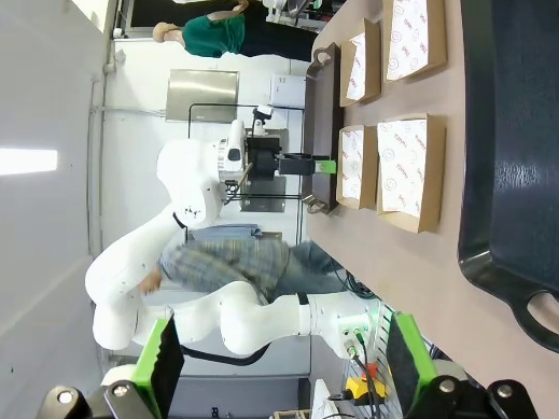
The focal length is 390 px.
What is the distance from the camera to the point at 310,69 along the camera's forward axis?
103.5 centimetres

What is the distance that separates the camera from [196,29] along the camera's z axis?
258.6cm

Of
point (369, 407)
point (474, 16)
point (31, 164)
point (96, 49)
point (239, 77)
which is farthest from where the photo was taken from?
point (239, 77)

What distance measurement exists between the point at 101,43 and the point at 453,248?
433.0 cm

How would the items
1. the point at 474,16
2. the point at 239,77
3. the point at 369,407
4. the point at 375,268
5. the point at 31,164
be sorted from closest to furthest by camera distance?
1. the point at 474,16
2. the point at 375,268
3. the point at 369,407
4. the point at 31,164
5. the point at 239,77

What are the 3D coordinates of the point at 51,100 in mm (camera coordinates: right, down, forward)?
(-1888, -906, 2772)

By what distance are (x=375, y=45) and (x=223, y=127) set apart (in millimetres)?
3695

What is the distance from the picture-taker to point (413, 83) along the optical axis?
50.4 cm

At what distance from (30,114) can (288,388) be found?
407.8cm

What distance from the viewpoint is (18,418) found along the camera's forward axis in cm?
209.0

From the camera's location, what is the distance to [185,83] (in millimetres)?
4089

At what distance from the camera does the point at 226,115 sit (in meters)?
4.162

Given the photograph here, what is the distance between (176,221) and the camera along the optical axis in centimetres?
81.5

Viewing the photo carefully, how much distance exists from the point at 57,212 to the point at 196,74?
2113 mm

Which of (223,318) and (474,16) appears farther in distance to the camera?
(223,318)

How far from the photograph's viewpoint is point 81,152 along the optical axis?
11.428 ft

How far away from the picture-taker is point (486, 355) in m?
0.334

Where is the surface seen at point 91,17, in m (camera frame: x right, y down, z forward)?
(-1.977, -2.021, 3.439)

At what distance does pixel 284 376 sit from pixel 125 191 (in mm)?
2867

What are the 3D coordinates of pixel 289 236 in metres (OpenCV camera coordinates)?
(0.108, 0.299, 4.331)

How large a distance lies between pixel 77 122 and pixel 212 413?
3.736m

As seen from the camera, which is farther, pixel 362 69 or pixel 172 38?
pixel 172 38

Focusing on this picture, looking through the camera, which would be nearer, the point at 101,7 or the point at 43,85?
the point at 43,85
